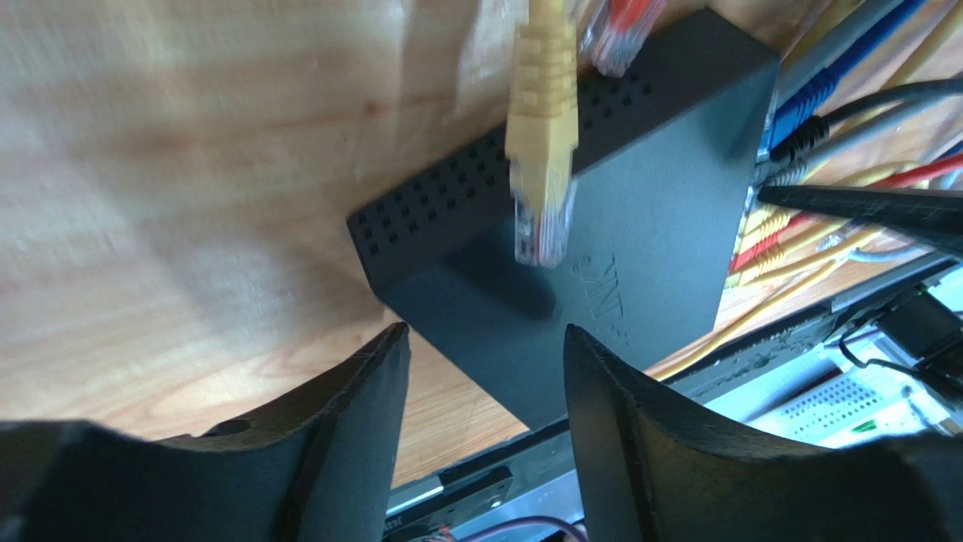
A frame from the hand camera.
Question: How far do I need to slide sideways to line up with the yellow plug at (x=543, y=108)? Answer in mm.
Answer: Probably 11 mm right.

